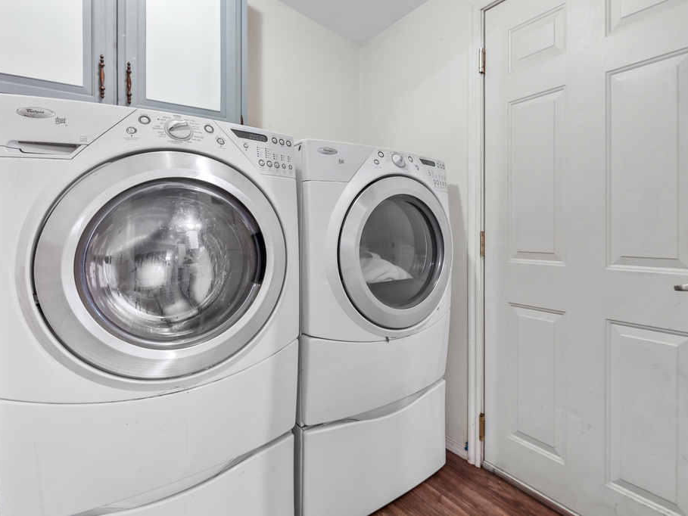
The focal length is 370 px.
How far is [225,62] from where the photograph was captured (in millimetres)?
1414

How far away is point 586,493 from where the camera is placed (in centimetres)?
130

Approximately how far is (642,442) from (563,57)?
1.37 metres

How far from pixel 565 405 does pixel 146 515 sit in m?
1.39

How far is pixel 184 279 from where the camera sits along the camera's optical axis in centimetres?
99

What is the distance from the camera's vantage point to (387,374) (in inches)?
53.3

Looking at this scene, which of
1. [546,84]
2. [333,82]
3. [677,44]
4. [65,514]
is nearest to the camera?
[65,514]

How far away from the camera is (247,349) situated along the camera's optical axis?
105cm

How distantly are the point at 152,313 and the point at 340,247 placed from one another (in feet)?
1.86

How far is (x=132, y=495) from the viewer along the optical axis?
3.07 ft

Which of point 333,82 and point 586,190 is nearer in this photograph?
point 586,190

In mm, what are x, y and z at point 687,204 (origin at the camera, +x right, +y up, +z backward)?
(1035, 160, -1075)

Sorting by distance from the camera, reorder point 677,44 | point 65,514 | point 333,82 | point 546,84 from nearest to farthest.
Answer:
1. point 65,514
2. point 677,44
3. point 546,84
4. point 333,82

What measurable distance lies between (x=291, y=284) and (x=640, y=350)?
45.4 inches

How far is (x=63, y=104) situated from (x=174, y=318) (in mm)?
553

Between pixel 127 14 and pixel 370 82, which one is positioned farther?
pixel 370 82

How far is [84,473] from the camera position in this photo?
0.89 metres

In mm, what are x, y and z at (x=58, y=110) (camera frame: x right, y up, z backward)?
(-642, 334, -869)

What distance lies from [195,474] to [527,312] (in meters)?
1.29

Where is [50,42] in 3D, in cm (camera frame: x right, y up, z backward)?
(-85, 62, -111)

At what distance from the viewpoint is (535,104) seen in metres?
1.43

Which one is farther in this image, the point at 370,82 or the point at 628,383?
the point at 370,82

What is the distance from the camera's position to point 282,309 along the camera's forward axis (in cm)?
112
